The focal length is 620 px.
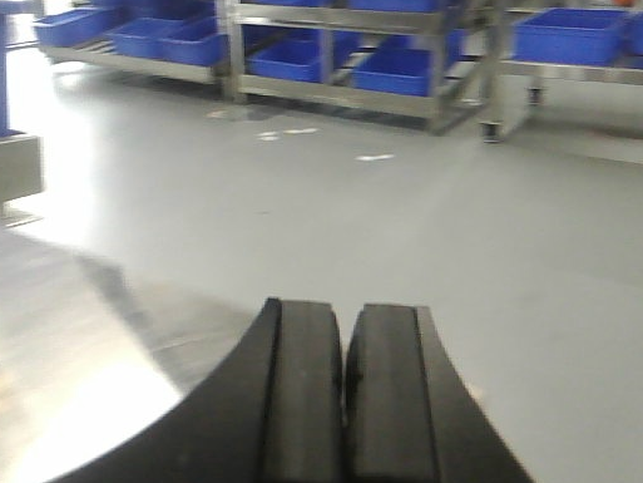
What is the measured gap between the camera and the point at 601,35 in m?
2.421

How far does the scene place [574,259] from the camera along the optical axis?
73.82 inches

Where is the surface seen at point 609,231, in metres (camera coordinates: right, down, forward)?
(0.926, -0.033, 2.007)

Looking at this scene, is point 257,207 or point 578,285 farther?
point 257,207

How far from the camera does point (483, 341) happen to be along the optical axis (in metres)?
1.555

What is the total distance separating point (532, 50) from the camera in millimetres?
2589

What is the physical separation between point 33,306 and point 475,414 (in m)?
0.346

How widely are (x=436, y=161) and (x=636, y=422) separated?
1514 mm

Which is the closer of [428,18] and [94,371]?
[94,371]

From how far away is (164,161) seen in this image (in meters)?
2.811

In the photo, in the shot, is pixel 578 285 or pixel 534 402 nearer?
pixel 534 402

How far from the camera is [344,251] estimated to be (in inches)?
78.66

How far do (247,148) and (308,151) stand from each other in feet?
0.965

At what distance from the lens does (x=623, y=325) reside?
1.584 m

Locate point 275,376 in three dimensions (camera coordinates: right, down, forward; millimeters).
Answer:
(-7, 21, 97)

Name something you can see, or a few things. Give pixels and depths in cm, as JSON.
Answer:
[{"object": "shiny steel bench", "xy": [67, 361], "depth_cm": 33.8}]

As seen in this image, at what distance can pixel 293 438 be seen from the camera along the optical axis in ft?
0.274

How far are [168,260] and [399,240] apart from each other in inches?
29.33
